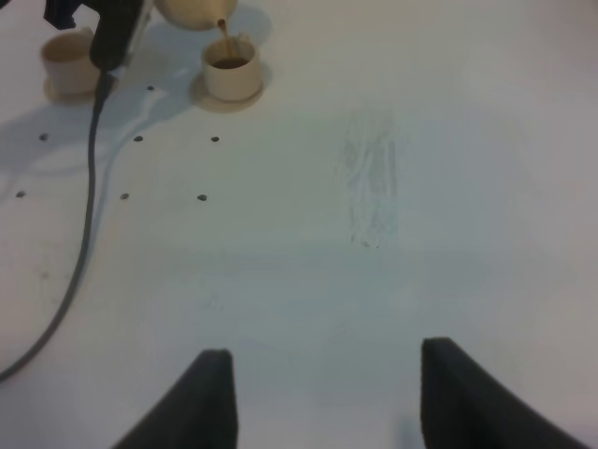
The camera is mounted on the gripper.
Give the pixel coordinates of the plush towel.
plush towel not visible
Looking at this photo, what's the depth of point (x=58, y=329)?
15.4 in
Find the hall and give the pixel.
hall not found
